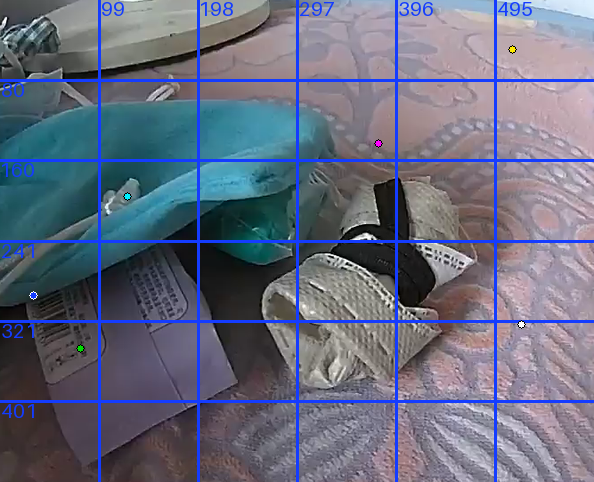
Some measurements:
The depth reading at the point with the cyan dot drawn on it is 11.5 centimetres.
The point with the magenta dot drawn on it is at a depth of 20.0 centimetres.
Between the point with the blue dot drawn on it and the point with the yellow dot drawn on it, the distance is 26.0 centimetres.
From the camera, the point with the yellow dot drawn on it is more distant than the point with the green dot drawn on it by 15.8 centimetres.
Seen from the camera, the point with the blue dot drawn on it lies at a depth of 11.9 centimetres.
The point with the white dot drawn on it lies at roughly 13.5 centimetres from the camera.
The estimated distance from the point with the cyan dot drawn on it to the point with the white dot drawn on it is 10.2 centimetres.
